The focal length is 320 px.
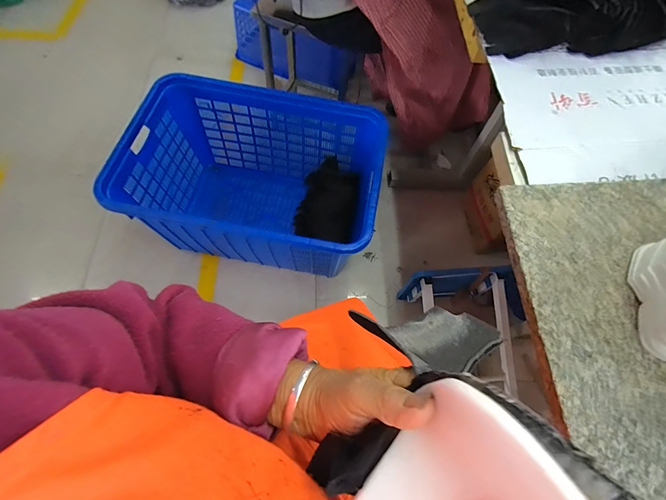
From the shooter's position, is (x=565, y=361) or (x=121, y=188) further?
(x=121, y=188)

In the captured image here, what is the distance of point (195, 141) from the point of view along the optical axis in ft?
3.773

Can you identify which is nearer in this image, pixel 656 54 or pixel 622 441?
pixel 622 441

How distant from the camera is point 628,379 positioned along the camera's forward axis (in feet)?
1.202

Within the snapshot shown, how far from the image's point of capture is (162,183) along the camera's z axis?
1047mm

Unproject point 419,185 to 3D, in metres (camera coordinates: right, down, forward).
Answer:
(0.378, -0.281, 1.407)

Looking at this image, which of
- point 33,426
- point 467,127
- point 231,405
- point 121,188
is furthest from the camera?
point 467,127

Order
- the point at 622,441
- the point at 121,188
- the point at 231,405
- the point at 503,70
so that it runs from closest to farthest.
the point at 231,405 < the point at 622,441 < the point at 503,70 < the point at 121,188

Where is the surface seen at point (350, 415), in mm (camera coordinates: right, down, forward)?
(10, 97, 189)

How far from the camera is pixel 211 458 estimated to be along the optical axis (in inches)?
7.26

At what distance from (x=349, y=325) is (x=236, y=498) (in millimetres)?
460

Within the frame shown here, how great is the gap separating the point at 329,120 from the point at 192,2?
124.5 centimetres

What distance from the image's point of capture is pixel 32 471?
0.414 ft

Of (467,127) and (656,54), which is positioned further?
(467,127)

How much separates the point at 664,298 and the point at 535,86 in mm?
394

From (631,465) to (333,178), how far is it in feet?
3.227

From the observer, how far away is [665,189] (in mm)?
458

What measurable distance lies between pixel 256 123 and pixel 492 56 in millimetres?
756

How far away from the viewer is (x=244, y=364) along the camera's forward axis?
9.57 inches

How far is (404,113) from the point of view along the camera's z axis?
44.10 inches

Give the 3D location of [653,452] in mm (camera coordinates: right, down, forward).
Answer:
(336, 213, 338)

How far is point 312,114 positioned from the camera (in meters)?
1.044

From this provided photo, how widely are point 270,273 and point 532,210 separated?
0.896 m
